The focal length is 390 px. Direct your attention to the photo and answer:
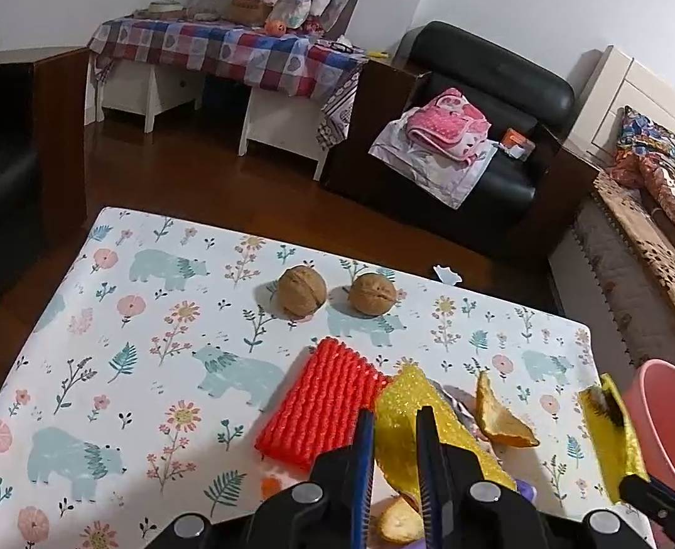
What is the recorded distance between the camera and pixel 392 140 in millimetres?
1262

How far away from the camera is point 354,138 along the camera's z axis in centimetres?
134.2

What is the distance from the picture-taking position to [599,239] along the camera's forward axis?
105.0 centimetres

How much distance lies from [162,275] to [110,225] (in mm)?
84

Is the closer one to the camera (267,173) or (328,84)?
(328,84)

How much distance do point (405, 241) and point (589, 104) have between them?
1195 millimetres

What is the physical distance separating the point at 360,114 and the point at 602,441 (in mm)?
1289

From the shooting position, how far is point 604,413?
8.11 inches

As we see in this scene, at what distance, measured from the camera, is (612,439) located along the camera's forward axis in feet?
0.627

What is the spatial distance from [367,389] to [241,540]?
0.597ft

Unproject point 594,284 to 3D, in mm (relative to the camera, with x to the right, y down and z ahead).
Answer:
(782, 12, 999)

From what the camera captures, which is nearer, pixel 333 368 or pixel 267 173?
pixel 333 368

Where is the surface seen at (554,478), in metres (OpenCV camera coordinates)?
(0.162, 0.154, 0.231)

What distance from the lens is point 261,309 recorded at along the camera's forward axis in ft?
0.954

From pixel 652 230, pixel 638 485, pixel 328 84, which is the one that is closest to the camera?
pixel 638 485

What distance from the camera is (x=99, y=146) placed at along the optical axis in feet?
4.718

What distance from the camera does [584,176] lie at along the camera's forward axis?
1145mm

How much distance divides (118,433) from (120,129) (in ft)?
6.111

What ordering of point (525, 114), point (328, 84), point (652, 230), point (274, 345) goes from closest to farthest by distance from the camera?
point (274, 345)
point (652, 230)
point (328, 84)
point (525, 114)

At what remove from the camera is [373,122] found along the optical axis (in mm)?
1289

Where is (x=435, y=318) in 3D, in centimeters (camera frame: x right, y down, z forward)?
(8.6, 3.9, 33.3)

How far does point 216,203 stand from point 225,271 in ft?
3.505
